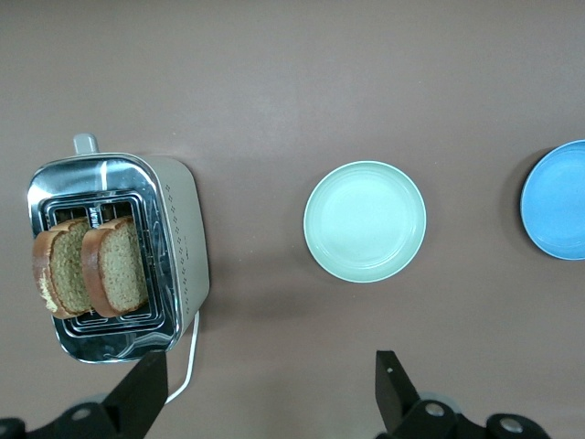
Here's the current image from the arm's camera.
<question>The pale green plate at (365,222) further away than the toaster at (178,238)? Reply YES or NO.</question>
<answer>YES</answer>
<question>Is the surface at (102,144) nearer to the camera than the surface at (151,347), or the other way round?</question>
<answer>surface at (151,347)</answer>
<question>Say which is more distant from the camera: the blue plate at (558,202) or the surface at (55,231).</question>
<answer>blue plate at (558,202)</answer>
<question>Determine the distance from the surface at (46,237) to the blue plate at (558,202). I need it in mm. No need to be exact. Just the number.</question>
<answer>739</answer>
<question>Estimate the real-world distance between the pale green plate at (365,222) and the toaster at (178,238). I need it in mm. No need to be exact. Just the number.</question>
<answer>300</answer>
